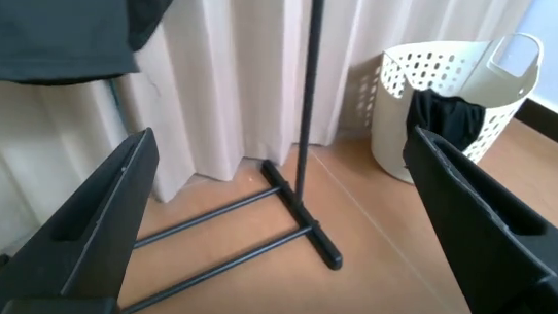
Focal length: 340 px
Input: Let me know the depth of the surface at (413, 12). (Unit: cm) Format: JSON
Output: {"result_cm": 104.7}
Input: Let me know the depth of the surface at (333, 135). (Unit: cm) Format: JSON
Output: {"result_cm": 115.1}
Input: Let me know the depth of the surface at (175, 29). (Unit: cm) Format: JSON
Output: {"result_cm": 71.5}
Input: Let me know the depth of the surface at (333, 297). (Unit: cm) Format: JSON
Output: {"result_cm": 81.5}
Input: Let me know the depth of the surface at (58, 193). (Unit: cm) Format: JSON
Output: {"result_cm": 76.9}
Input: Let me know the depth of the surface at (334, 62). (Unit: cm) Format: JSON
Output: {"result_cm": 96.4}
